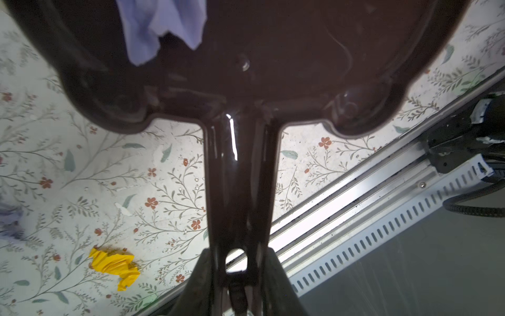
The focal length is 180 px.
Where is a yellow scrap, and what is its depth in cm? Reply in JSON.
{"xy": [114, 263], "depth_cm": 28.1}
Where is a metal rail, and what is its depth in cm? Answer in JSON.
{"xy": [355, 207], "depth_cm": 29.1}
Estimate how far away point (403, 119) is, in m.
0.275
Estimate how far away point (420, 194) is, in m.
0.287
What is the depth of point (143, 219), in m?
0.286
